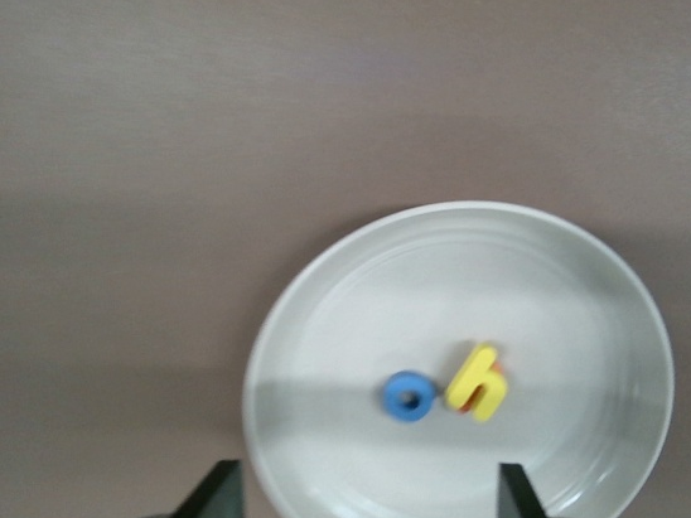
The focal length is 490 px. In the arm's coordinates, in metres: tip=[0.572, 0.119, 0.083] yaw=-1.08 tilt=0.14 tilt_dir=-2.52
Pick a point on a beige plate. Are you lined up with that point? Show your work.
Beige plate: at (554, 300)
Where the gripper would land: (380, 379)
Offset right in the picture: about 0.085 m
Offset up in the picture: about 0.040 m
Picture right, in the arm's axes = (cos(yaw), sin(yaw)) = (cos(-1.08), sin(-1.08)) = (0.471, -0.882)
Picture up, in the arm's axes = (-sin(yaw), cos(yaw)) = (0.882, 0.471)
Move = offset right * picture right + offset up * picture up = 0.085 * (0.471, -0.882) + 0.040 * (0.882, 0.471) = (0.075, -0.056) m
Goal = tip + move = (0.572, 0.119) + (0.075, -0.056) = (0.647, 0.063) m
Length of the move = sqrt(0.075^2 + (-0.056)^2) = 0.094 m
Lined up (within 0.02 m)? 0.094 >= 0.02, so no
